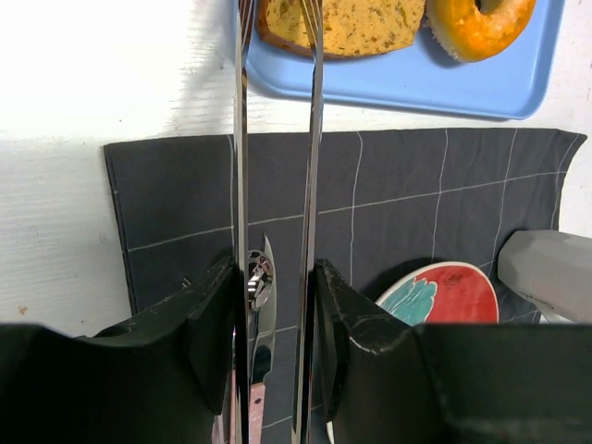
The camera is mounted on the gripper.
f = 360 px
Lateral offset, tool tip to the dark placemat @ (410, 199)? 4.2 inches to the right.
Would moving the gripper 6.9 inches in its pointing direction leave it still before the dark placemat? No
